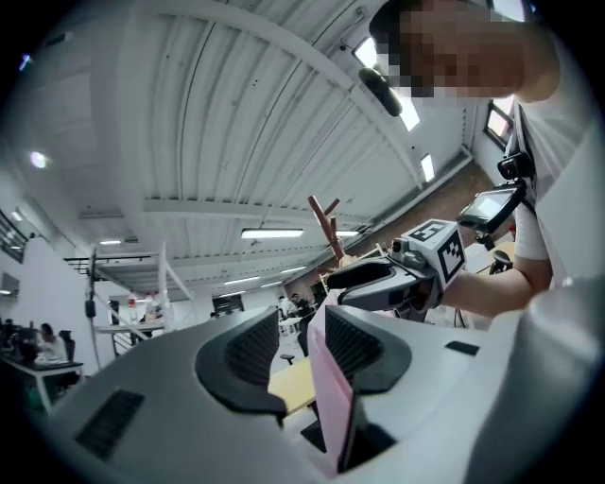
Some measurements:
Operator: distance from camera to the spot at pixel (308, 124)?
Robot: From where the picture was taken, the spot at pixel (308, 124) is about 132.4 centimeters away.
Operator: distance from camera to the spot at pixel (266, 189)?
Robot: From where the picture was taken, the spot at pixel (266, 189) is about 205.3 centimeters away.
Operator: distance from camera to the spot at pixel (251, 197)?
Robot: From where the picture was taken, the spot at pixel (251, 197) is about 207.4 centimeters away.
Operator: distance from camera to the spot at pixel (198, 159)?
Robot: From where the picture was taken, the spot at pixel (198, 159) is about 121.3 centimeters away.
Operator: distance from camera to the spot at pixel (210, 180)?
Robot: From where the picture was taken, the spot at pixel (210, 180) is about 151.5 centimeters away.
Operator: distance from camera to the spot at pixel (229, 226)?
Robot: From where the picture was taken, the spot at pixel (229, 226) is about 247.4 centimeters away.
